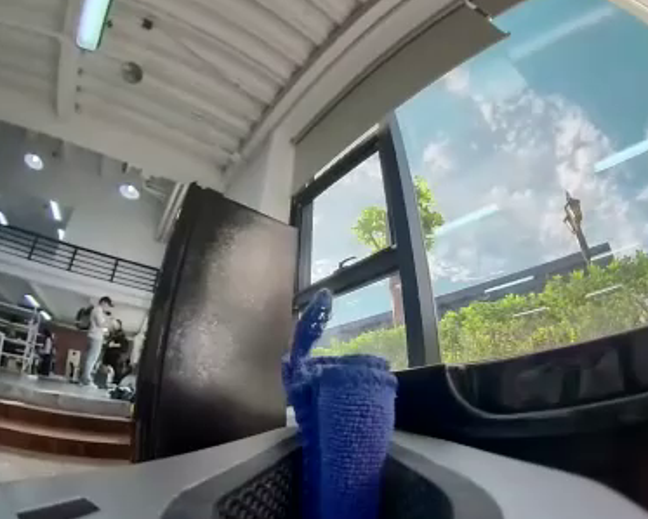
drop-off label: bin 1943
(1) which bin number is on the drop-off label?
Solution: the drop-off label says bin 1943.
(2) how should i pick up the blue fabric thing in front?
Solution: gently pinch the soft fabric
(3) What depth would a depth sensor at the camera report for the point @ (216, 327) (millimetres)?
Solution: 668
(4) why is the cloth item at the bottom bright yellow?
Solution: it's actually blue, not yellow
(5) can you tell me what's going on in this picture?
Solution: a blue fabric item sits up close in front of a dark panel and a big window with greenery and a cloudy sky outside, while people stand in the background on the left.
